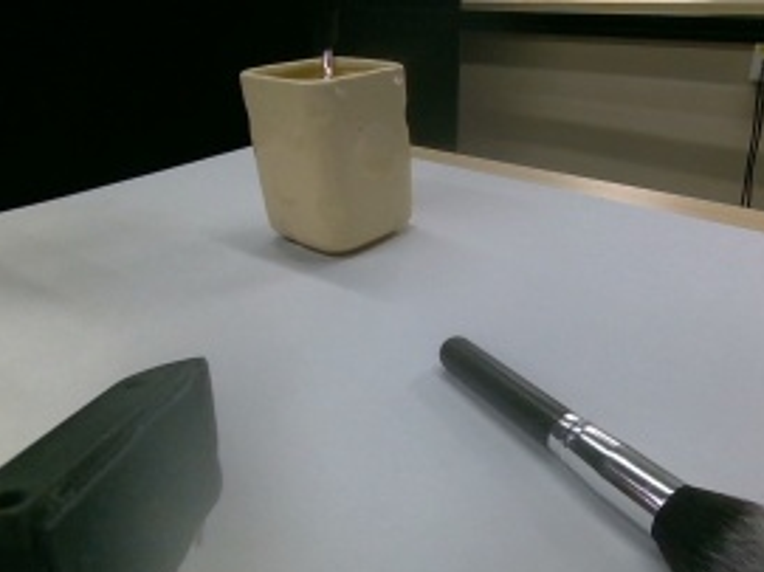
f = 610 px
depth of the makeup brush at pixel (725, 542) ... 17cm
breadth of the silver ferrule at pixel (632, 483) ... 2cm
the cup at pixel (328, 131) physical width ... 9cm
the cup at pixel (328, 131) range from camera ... 35cm
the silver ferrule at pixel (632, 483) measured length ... 5cm
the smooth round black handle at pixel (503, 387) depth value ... 25cm
